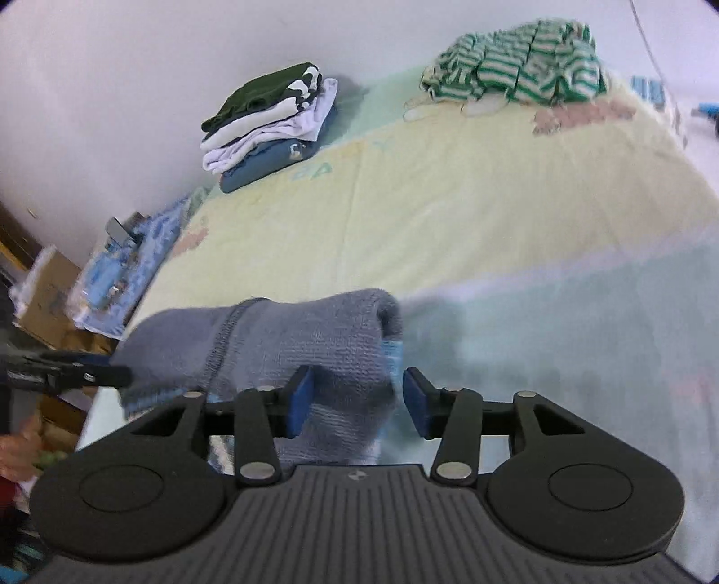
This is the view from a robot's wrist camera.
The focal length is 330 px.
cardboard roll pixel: not in view
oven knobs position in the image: not in the image
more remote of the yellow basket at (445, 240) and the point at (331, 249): not in this picture
depth to the blue patterned cloth at (122, 270): 77.3 cm
